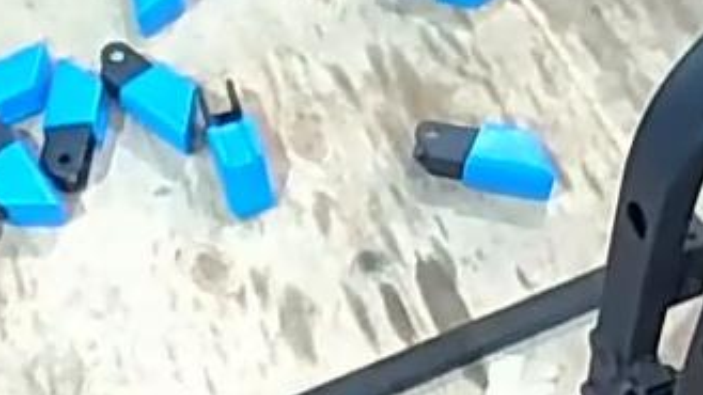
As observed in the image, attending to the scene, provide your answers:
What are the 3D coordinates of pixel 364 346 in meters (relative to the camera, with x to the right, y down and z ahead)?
(0.007, 0.087, 0.692)

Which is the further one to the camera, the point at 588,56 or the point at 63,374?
the point at 588,56

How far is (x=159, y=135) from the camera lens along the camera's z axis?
2.498ft

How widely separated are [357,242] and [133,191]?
0.478 feet

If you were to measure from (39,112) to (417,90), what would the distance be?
247mm

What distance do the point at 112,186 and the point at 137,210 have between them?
0.025 metres

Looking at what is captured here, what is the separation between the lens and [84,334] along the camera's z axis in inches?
27.36

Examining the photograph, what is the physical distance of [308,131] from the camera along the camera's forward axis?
2.551 feet

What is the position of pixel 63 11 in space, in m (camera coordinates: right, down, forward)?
(-0.200, -0.129, 0.824)

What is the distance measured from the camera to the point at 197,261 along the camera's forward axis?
28.46 inches

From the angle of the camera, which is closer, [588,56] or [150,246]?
[150,246]

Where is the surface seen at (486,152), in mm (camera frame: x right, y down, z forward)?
(82, -27, 739)

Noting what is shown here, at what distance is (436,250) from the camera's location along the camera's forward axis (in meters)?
0.729

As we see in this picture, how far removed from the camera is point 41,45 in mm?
784

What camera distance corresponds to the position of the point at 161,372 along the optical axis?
0.682 meters

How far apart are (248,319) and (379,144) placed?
0.151 metres

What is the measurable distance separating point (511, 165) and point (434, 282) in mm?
88

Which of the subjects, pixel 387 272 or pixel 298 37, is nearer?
pixel 387 272

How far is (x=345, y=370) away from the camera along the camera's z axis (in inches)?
26.92

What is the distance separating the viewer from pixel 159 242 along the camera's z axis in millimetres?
729

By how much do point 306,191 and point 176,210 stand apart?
0.083m
